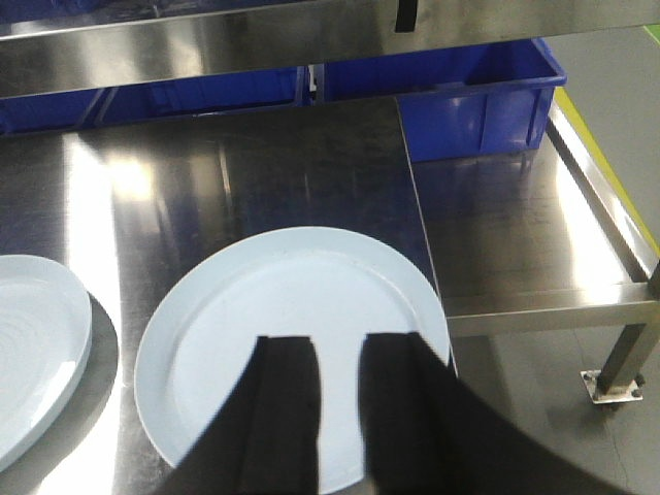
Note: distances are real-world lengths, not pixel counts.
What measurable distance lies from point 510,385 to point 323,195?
0.903 m

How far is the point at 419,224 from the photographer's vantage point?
0.389m

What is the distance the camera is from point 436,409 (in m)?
0.083

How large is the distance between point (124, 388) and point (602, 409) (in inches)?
41.84

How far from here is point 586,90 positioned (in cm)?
178.9

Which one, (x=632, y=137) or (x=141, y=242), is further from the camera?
(x=632, y=137)

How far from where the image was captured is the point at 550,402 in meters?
1.096

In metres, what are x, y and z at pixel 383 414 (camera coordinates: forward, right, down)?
(0.087, 0.009, 0.032)

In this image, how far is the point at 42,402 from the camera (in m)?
0.315

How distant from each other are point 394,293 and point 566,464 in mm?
270

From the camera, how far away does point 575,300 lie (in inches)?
31.09

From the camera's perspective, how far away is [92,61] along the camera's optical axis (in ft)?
1.605

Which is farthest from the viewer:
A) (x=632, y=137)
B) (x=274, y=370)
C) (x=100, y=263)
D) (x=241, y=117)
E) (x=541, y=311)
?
(x=632, y=137)

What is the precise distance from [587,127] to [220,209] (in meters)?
1.560

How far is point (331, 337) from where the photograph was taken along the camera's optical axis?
0.326 m

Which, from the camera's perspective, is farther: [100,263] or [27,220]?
[27,220]

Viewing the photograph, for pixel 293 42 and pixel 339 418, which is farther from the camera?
pixel 293 42

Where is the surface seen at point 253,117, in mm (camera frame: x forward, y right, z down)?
(524, -77, -114)

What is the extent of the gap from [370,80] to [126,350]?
0.960 meters

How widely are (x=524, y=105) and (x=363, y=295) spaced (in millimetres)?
803

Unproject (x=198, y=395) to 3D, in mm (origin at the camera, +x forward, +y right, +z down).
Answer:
(306, -78, 101)

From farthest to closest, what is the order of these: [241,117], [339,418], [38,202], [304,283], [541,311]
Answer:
[541,311] → [241,117] → [38,202] → [304,283] → [339,418]

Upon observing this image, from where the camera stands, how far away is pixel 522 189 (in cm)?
100.8
